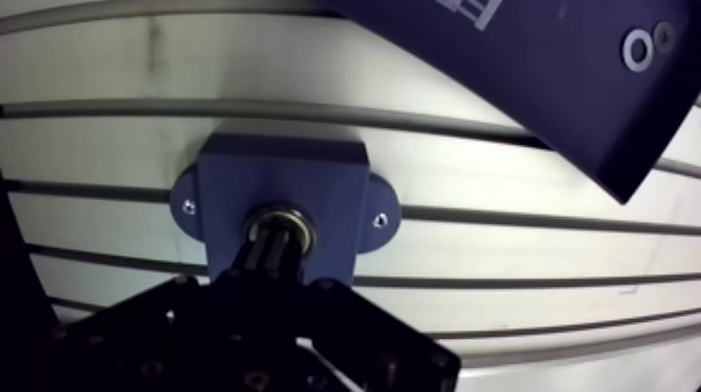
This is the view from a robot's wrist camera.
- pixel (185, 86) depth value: 16.9 centimetres
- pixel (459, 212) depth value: 22.0 centimetres
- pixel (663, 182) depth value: 21.0 centimetres
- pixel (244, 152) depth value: 16.6 centimetres
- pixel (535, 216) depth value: 22.5 centimetres
